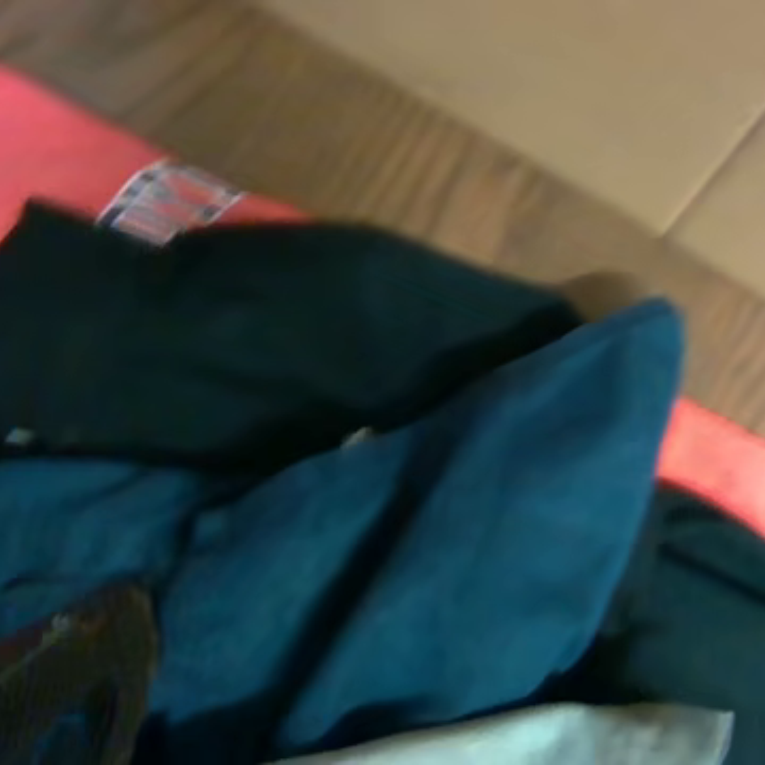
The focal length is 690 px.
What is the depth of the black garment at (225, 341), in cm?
34.8
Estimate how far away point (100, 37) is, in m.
0.38
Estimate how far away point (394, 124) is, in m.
0.39
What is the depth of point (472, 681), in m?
0.26
